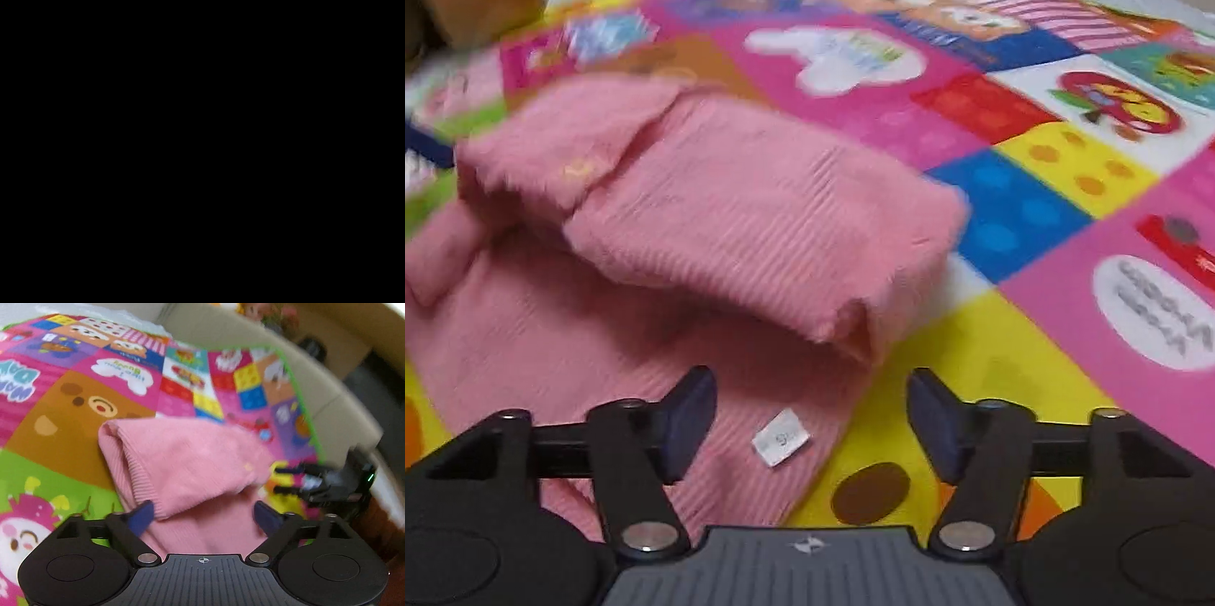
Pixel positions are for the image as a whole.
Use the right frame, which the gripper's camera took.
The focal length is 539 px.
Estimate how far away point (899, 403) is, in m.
0.21
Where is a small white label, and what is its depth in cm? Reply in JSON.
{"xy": [779, 438], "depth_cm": 18.8}
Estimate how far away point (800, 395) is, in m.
0.20
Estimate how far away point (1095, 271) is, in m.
0.27
